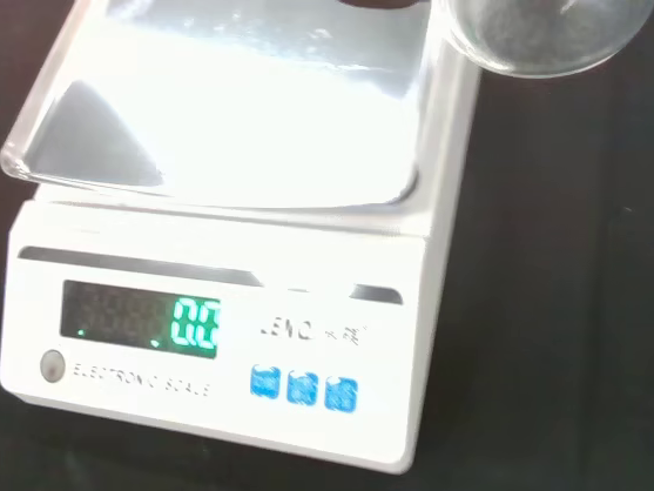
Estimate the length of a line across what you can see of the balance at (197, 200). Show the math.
Actual size ≈ 19.4 cm
Edges: (4, 167), (447, 244)
Apparent size = sqrt((447 - 4)^2 + (244 - 167)^2) = 450 px
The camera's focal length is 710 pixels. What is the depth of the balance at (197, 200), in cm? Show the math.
Distance = focal length * actual size / apparent size = 710 * 19.4 / 450 = 30.6 cm
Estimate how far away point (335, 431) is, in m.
0.285
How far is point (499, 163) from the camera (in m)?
0.357
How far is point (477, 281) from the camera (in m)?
0.329
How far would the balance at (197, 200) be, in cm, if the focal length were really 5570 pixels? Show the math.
Distance = focal length * actual size / apparent size = 5570 * 19.4 / 450 = 240.1 cm
